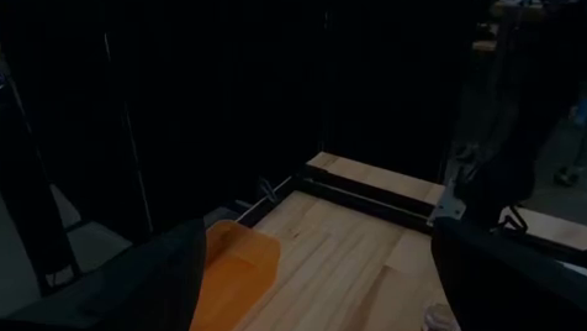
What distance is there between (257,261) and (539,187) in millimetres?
2229

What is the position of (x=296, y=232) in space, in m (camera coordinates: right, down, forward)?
(0.005, 0.127, 0.752)

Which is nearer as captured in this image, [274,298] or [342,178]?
[274,298]

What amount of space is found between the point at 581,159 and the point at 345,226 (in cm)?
225.9

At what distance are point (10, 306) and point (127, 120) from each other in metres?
1.026

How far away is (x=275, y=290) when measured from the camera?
2.064 ft

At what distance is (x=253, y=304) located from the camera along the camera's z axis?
602 millimetres

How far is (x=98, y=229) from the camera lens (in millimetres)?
2174

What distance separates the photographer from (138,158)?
165.5cm

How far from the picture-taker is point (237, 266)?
67.1 cm

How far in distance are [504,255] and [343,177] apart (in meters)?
0.822

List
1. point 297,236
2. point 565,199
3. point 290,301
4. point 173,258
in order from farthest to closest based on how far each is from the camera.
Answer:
point 565,199 > point 297,236 > point 290,301 > point 173,258

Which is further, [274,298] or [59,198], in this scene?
[59,198]

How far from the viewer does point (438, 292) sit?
2.060 ft

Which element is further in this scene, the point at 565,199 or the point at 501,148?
the point at 565,199

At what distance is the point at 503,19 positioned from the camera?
212.2cm

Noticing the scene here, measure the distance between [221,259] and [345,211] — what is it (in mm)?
273

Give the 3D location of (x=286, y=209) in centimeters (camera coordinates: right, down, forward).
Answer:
(-1.5, 9.0, 82.0)

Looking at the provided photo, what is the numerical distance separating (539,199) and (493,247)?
8.132 feet

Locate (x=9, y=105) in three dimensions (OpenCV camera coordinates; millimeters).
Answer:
(-889, -187, 1218)

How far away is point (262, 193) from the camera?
83.4 centimetres

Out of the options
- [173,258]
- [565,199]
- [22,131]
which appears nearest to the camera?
[173,258]

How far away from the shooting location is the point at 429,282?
646 mm
